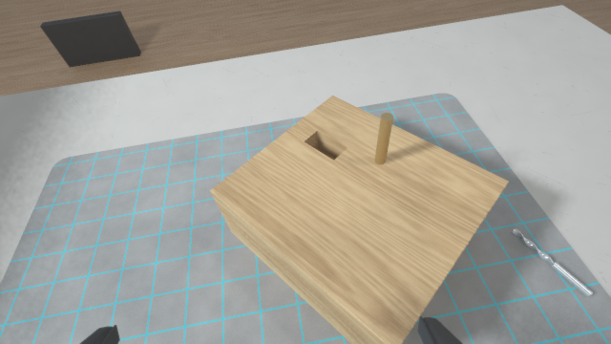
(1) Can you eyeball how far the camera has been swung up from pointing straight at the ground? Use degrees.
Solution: About 40 deg.
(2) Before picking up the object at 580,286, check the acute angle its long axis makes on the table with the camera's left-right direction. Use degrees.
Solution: About 60 deg.
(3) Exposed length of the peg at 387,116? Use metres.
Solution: About 0.046 meters.
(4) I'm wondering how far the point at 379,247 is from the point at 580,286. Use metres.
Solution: About 0.169 meters.
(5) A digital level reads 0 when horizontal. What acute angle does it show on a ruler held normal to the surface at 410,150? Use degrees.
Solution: About 90 deg.
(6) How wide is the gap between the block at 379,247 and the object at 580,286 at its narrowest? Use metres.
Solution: About 0.026 meters.
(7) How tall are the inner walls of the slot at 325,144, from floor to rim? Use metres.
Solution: About 0.023 meters.
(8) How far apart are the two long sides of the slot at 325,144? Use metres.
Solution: About 0.018 meters.
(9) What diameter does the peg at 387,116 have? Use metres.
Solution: About 0.009 meters.
